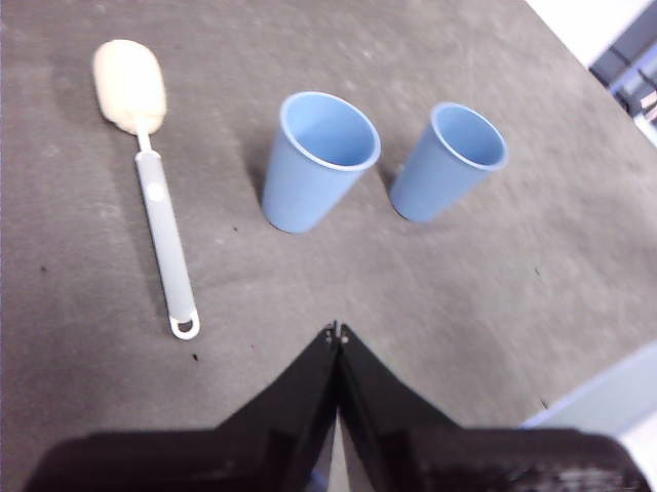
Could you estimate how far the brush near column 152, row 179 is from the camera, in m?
Its depth is about 0.379 m.

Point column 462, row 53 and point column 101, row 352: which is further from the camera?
Probably point column 462, row 53.

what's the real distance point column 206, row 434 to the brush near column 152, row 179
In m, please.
approx 0.356 m

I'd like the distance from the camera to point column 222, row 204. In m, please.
0.420 m from the camera.

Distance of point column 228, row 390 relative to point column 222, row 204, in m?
Around 0.167 m.

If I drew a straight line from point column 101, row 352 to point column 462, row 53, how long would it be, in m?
approx 0.700 m

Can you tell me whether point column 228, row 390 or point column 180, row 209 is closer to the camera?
The nearer one is point column 228, row 390.

